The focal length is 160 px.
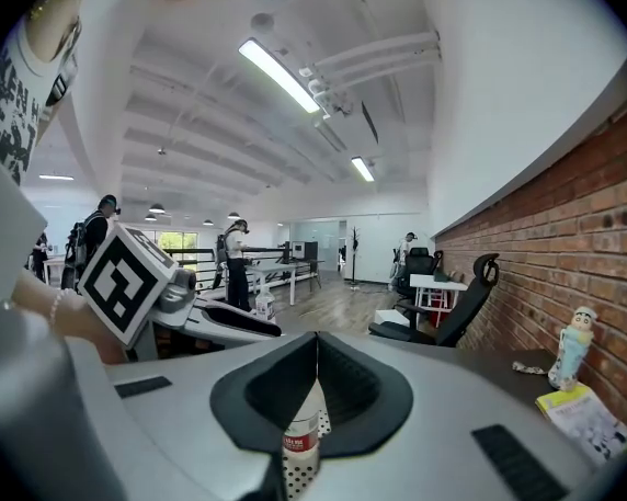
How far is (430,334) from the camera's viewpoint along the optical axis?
1.79 metres

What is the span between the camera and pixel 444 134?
141.4 centimetres

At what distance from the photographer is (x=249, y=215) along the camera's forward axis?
659.5 centimetres

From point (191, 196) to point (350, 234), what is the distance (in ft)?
19.72

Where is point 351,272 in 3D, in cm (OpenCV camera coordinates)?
(118.4, 68.9, 506.9)

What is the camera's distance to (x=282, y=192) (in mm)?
6320

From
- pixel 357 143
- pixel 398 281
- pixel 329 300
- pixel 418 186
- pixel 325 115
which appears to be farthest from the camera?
pixel 418 186

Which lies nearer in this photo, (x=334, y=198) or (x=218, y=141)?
(x=218, y=141)

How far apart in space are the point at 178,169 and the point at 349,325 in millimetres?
6018

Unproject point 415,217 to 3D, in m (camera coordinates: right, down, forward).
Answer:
(2.869, -0.927, 4.137)

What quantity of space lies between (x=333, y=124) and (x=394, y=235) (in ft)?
11.41

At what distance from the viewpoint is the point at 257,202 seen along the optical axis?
6.44 meters

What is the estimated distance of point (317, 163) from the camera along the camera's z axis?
167.76 inches

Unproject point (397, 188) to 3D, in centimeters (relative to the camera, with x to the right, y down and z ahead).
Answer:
(248.2, -186.3, 441.2)

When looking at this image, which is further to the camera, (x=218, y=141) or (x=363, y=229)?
(x=363, y=229)

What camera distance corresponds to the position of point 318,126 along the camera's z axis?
80.73 inches

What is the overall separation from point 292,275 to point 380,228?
10.219 feet

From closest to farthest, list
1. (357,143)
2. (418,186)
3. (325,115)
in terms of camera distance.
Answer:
(325,115) < (357,143) < (418,186)

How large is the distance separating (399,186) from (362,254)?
2346mm

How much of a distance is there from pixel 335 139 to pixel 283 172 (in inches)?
111.36

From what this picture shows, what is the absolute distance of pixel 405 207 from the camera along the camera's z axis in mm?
4296

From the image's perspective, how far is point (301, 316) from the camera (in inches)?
102.87

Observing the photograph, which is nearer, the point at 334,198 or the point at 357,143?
the point at 357,143
